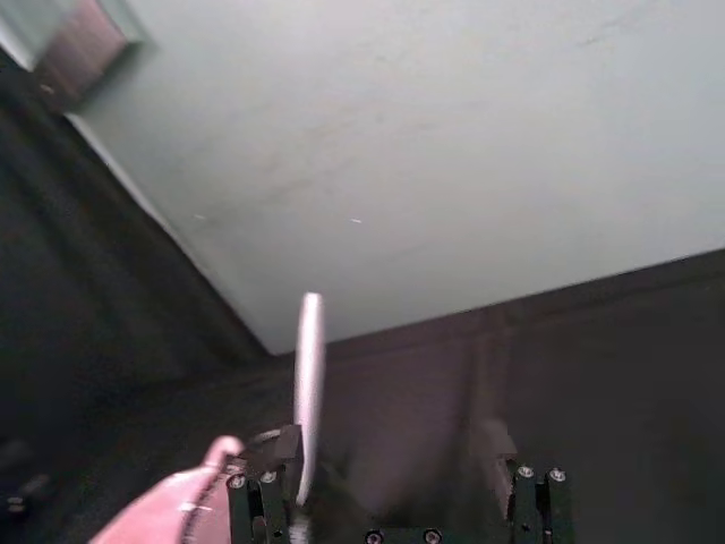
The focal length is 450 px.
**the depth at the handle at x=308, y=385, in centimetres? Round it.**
Approximately 23 centimetres

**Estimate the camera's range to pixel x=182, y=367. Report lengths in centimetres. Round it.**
Approximately 101 centimetres

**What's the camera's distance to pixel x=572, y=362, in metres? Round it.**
Approximately 0.34 metres

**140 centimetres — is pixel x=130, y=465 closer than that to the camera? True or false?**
True

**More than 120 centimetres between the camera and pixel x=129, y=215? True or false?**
False

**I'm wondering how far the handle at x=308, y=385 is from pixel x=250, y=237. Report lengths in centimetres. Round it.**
Approximately 74 centimetres

